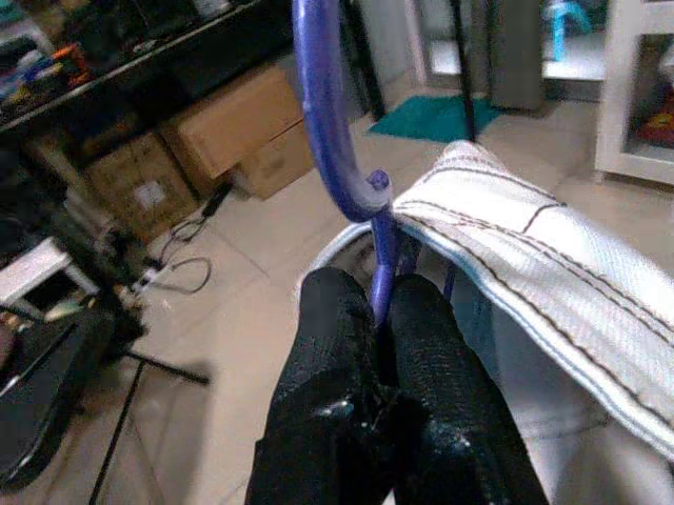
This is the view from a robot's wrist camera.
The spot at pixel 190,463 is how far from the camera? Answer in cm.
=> 93.0
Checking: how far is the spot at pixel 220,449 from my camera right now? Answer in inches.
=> 36.5
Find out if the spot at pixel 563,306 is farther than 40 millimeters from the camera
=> yep
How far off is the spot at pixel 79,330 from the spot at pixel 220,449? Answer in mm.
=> 386
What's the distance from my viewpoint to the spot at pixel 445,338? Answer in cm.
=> 6.8
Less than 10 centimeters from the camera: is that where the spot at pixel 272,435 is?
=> yep
